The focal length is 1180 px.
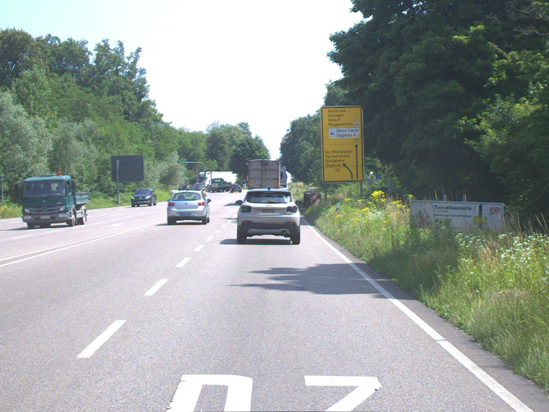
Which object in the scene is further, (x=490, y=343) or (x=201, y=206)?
(x=201, y=206)

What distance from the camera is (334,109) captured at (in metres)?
58.6

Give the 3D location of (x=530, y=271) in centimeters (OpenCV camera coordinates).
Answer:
(281, 71, 1289)

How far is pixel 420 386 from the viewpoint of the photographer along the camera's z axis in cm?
918

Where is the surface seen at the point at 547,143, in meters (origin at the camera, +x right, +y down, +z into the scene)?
(8.21, -1.87, 35.35)

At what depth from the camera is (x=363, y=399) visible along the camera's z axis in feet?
27.9

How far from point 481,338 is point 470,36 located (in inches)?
1549

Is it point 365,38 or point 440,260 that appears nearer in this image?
point 440,260

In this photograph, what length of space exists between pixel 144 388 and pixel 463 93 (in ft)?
139

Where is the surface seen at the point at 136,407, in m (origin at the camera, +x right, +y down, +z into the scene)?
(-0.96, 1.39, 8.16)

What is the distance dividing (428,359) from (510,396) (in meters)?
1.91

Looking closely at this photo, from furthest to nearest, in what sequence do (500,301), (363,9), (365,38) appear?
(363,9) → (365,38) → (500,301)

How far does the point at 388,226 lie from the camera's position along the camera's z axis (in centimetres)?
2678

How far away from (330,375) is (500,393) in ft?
4.94

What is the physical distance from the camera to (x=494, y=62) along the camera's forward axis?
164 ft

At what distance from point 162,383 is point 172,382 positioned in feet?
0.83

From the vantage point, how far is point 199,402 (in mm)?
8429

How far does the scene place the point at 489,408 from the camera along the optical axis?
8.27 meters

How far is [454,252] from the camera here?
17.2m

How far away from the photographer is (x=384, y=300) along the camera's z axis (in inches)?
630

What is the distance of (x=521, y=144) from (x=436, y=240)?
20.3 m

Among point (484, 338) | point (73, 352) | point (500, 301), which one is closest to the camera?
point (73, 352)
